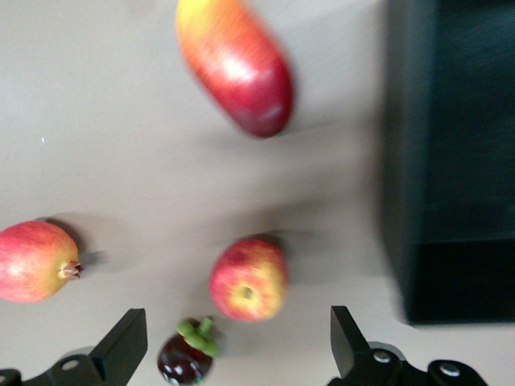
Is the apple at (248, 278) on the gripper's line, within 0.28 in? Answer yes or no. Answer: no
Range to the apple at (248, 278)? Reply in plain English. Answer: It's about 10.5 in away.
